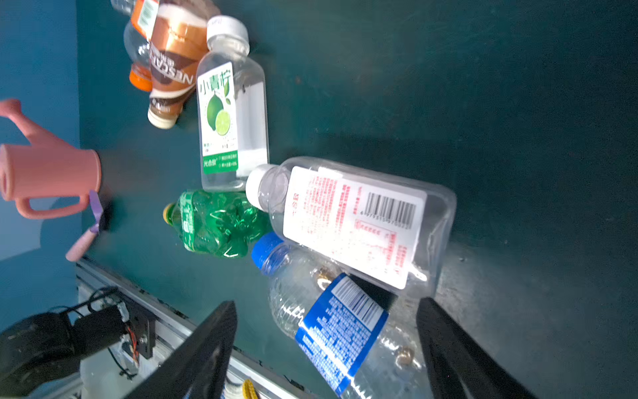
Input: In the approach direction, what's the distance between the fingertips and the blue-capped bottle located at (320, 304)? A rough figure will do.
Output: About 38 mm.
